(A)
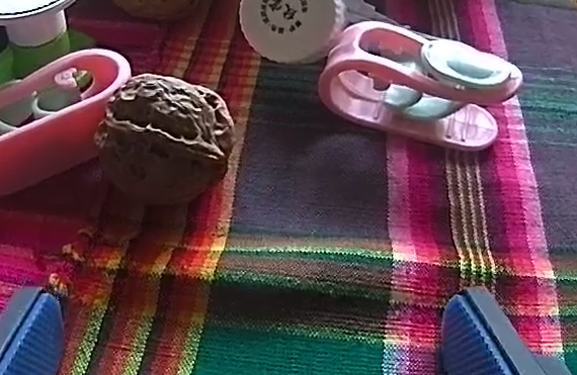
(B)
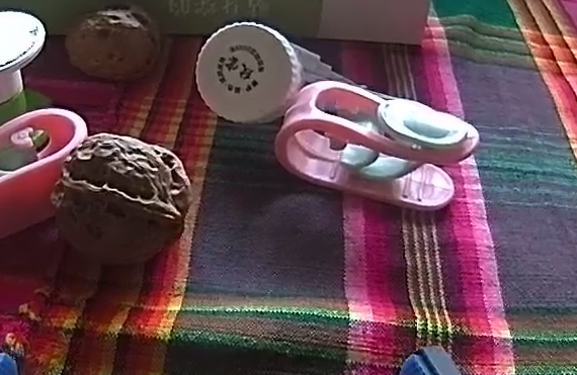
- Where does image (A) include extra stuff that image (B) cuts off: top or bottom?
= bottom
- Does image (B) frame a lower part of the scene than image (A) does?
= no
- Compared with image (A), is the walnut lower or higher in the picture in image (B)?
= lower
